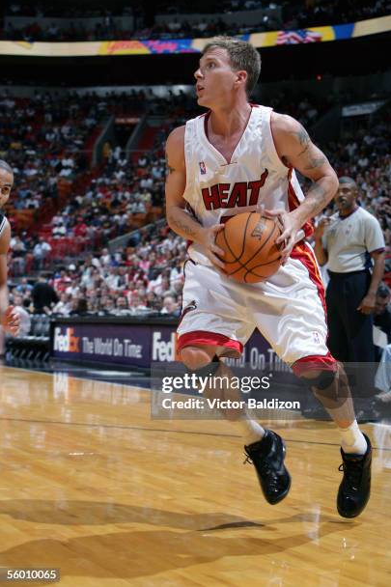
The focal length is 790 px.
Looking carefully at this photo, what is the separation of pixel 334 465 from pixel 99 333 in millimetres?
7983

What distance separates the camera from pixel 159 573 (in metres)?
2.63

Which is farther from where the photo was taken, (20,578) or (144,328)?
(144,328)

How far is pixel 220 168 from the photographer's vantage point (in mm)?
3429

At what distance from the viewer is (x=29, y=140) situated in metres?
28.7

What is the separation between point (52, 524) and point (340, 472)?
1824 millimetres

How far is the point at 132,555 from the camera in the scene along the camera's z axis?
9.34ft

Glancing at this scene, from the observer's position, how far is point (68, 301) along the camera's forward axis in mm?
15267

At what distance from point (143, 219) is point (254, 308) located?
60.8 ft

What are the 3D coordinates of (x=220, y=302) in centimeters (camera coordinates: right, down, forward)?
(11, 4, 342)

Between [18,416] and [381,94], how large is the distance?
21.4 m

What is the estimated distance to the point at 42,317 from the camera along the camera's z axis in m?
14.0

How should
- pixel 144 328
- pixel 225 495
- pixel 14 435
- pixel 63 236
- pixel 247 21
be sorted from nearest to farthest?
pixel 225 495
pixel 14 435
pixel 144 328
pixel 63 236
pixel 247 21

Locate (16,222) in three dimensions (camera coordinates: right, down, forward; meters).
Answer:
(-5.44, -2.16, 24.14)

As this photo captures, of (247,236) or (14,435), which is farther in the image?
(14,435)

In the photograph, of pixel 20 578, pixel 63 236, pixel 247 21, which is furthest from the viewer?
pixel 247 21

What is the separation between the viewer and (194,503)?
3695mm

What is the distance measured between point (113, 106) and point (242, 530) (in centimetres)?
2820

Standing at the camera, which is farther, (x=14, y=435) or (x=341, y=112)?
(x=341, y=112)

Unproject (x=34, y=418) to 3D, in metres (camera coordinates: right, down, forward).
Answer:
(-1.36, 1.05, 6.68)

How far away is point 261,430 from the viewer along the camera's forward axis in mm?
3600

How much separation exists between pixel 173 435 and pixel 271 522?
94.5 inches

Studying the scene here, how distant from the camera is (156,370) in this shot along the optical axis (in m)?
10.5
